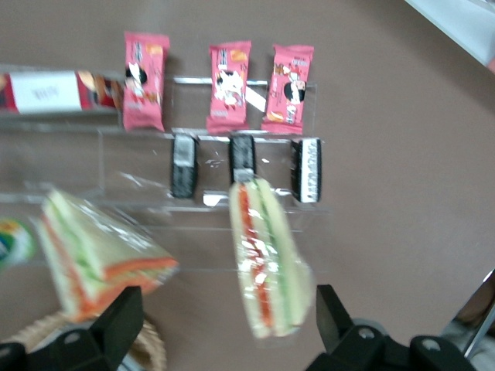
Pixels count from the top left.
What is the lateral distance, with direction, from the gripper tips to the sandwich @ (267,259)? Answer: Right by 24 mm
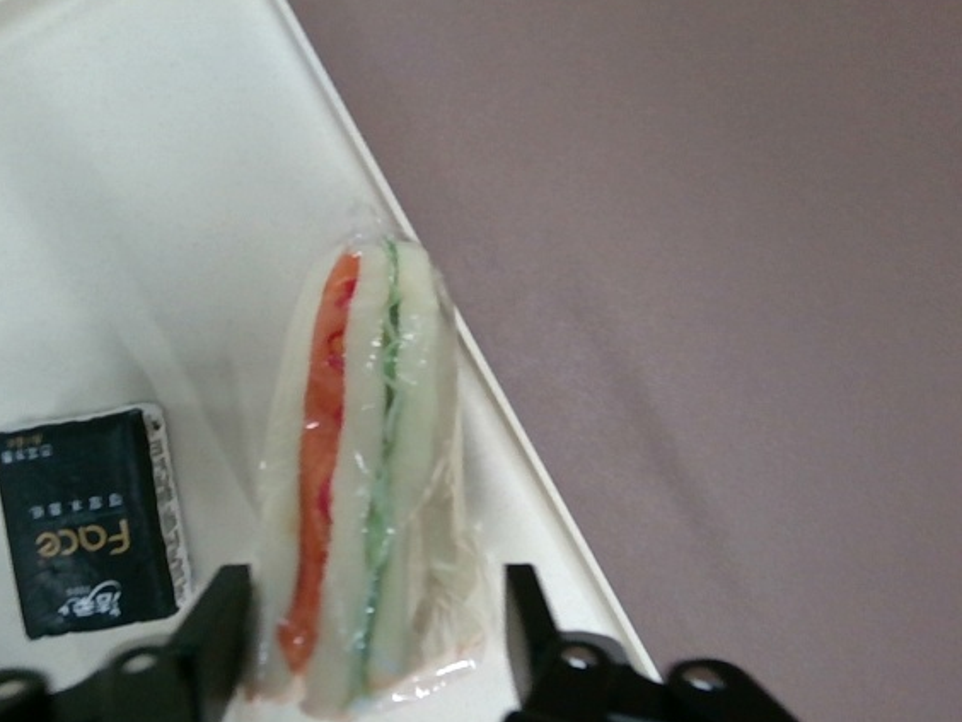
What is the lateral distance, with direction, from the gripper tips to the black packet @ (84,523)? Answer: Left by 106 mm
